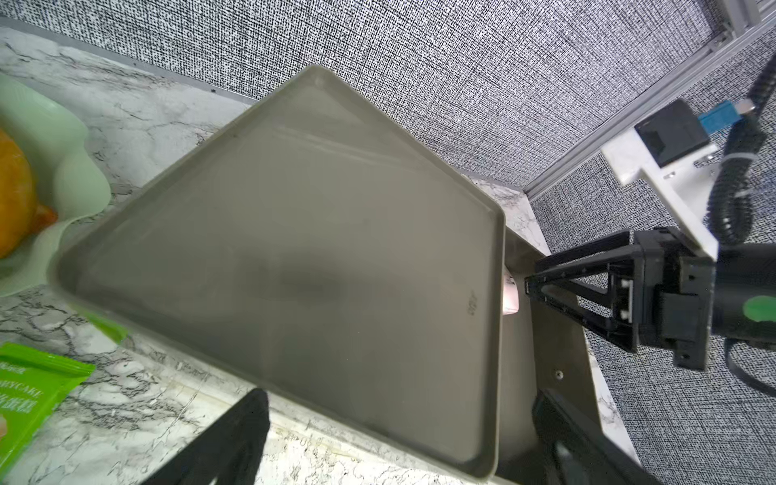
Q: How far is the wavy pale green bowl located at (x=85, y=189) from where the fingertips are?
A. 0.313 m
B. 0.190 m
A: A. 0.313 m
